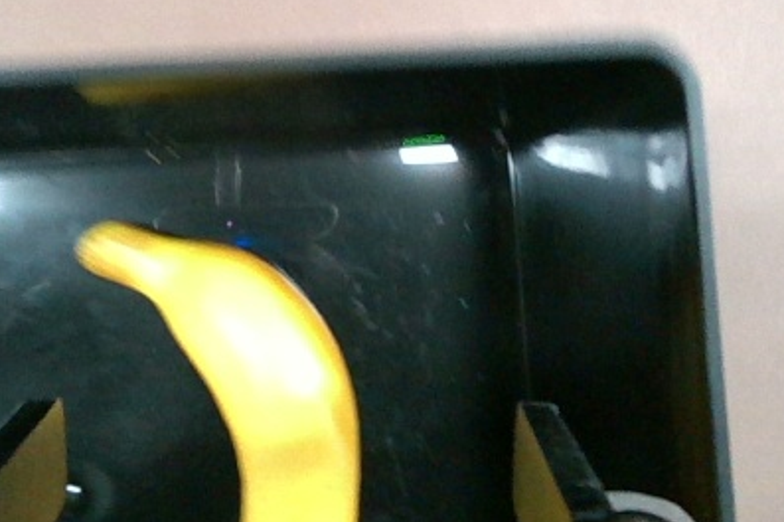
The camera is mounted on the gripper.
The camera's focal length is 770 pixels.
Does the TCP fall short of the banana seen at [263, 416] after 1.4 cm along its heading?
yes

